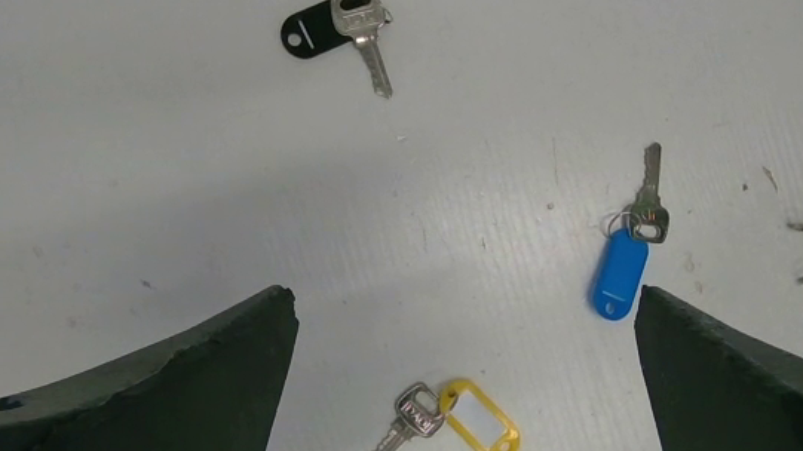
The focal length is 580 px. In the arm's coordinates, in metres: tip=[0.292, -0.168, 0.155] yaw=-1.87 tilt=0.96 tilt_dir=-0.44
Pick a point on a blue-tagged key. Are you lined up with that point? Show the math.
Blue-tagged key: at (625, 255)
Where the gripper would land if it went straight down: (417, 282)
Gap right in the picture ≈ 0.105 m
Gap up in the picture ≈ 0.013 m
Picture right, in the arm's axes = (cos(yaw), sin(yaw)) = (cos(-1.87), sin(-1.87)) = (-0.295, -0.956)
Picture up, in the arm's axes = (-sin(yaw), cos(yaw)) = (0.956, -0.295)
Move = gap right × picture right + gap up × picture up = 0.105 × (-0.295, -0.956) + 0.013 × (0.956, -0.295) = (-0.019, -0.104) m
Target = tip + move = (0.292, -0.168) + (-0.019, -0.104) = (0.273, -0.272) m
Length of the move = √((-0.019)² + (-0.104)²) = 0.106 m
Lined up (within 0.02 m)? 0.106 ≥ 0.02, so no
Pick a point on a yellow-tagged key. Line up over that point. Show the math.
Yellow-tagged key: at (474, 416)
Where the gripper would land if it went straight down: (417, 282)
Gap right in the picture ≈ 0.029 m
Gap up in the picture ≈ -0.065 m
Picture right, in the arm's axes = (cos(yaw), sin(yaw)) = (cos(-1.87), sin(-1.87)) = (-0.295, -0.956)
Picture up, in the arm's axes = (-sin(yaw), cos(yaw)) = (0.956, -0.295)
Move = gap right × picture right + gap up × picture up = 0.029 × (-0.295, -0.956) + (-0.065) × (0.956, -0.295) = (-0.071, -0.009) m
Target = tip + move = (0.292, -0.168) + (-0.071, -0.009) = (0.221, -0.177) m
Length of the move = √((-0.071)² + (-0.009)²) = 0.072 m
Lined up to begin with (within 0.02 m)? 0.072 ≥ 0.02, so no
